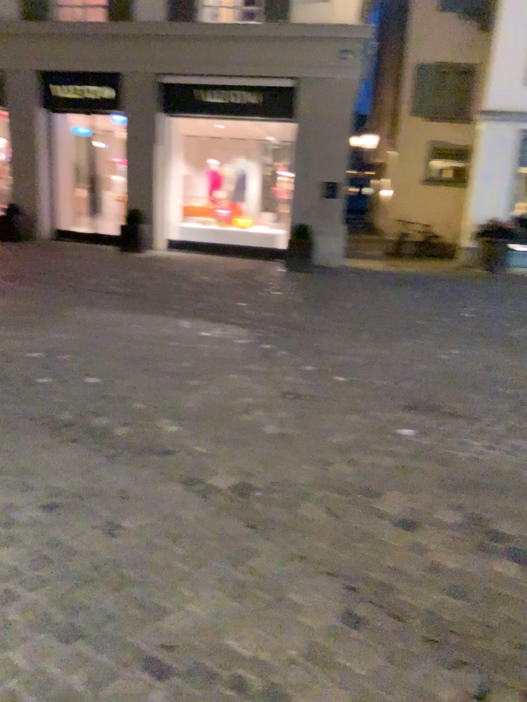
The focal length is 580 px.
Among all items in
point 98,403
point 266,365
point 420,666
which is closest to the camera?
point 420,666

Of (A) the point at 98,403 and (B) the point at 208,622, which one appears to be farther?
(A) the point at 98,403

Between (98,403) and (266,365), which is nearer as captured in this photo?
(98,403)

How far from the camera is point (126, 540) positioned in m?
2.22

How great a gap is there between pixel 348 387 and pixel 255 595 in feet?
7.46

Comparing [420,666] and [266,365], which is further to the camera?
[266,365]

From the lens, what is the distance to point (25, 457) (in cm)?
283

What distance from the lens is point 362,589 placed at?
2.03 meters

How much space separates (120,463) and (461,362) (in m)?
3.16

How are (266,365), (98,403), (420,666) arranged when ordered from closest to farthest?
(420,666) → (98,403) → (266,365)

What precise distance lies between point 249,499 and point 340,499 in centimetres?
41

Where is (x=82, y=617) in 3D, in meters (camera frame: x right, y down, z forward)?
(-0.56, 0.85, 1.80)

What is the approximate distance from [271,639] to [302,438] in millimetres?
1500

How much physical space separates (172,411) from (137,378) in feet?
2.04

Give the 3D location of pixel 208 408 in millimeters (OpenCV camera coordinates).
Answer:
(-330, 400, 3574)

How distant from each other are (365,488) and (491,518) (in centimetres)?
55

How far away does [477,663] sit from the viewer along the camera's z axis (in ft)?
5.77

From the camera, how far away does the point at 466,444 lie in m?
3.27

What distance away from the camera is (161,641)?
173 cm

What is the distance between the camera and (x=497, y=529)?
2461mm

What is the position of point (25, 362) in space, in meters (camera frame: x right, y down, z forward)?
(-1.71, 0.13, 4.19)

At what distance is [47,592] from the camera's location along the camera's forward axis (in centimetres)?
190

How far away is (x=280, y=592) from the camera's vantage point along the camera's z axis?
200cm
